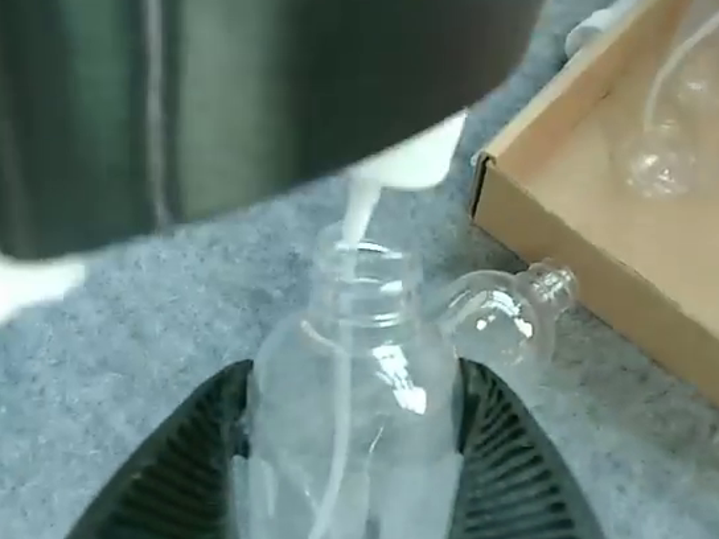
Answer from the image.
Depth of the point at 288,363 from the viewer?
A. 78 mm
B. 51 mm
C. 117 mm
C

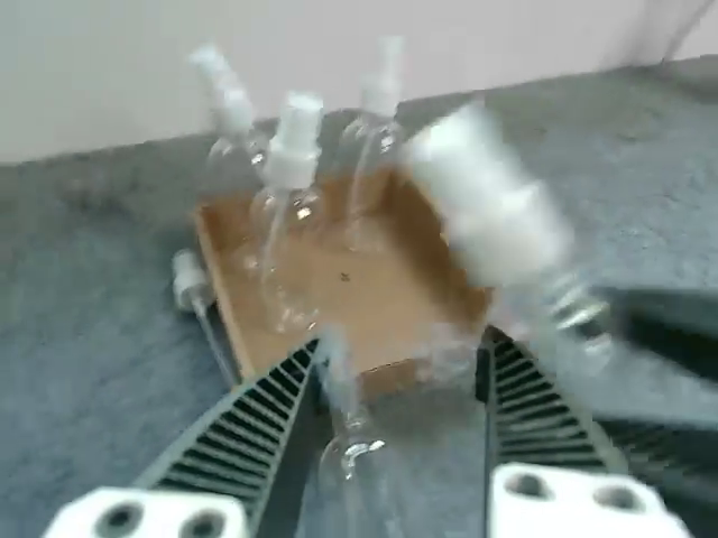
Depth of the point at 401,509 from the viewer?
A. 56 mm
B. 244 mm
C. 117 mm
B

